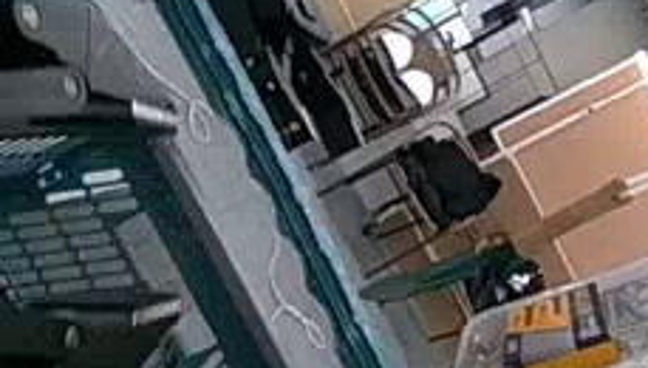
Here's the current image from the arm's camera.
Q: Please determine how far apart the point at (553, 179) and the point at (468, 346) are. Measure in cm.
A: Measured point to point, the point at (553, 179) and the point at (468, 346) are 346.8 cm apart.
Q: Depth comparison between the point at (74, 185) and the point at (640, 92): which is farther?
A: Of the point at (74, 185) and the point at (640, 92), the one sitting further away is the point at (640, 92).
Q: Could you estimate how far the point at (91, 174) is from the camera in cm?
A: From the viewpoint of this photo, the point at (91, 174) is 38.8 cm away.
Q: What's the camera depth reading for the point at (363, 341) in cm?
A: The depth of the point at (363, 341) is 17.8 cm.
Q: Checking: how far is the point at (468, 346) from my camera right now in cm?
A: The range from the camera to the point at (468, 346) is 27.3 cm.
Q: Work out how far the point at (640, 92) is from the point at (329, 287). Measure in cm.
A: The real-world distance between the point at (640, 92) and the point at (329, 287) is approximately 369.9 cm.
